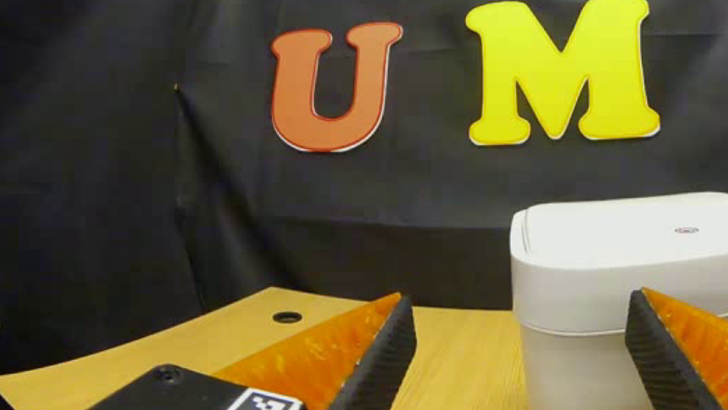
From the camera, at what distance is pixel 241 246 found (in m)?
0.969

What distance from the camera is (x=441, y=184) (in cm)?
77.4

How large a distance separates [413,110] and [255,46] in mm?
417

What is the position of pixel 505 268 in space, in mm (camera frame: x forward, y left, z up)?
(731, -233, -128)

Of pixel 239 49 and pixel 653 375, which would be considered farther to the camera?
pixel 239 49

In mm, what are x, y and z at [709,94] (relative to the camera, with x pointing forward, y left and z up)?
(557, -569, 195)

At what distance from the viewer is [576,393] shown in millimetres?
215

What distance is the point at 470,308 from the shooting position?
76.1cm

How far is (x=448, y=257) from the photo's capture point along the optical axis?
2.526 feet

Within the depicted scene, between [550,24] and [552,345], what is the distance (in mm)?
682

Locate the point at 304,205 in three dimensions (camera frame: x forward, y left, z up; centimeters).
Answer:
(88.2, 11.8, -0.5)

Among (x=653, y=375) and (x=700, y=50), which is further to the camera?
(x=700, y=50)

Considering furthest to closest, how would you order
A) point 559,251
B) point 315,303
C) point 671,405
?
1. point 315,303
2. point 559,251
3. point 671,405

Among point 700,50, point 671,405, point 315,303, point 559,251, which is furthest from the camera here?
point 315,303

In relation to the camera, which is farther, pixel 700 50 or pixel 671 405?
pixel 700 50

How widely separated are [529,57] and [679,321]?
69.9 centimetres

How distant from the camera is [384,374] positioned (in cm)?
12.6

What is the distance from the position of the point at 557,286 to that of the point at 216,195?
87.3 centimetres

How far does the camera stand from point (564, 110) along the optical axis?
2.235ft

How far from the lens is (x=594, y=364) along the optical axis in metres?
0.205

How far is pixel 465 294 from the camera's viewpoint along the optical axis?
0.767 metres

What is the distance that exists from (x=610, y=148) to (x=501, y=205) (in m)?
0.221

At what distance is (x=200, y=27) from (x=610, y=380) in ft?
3.475
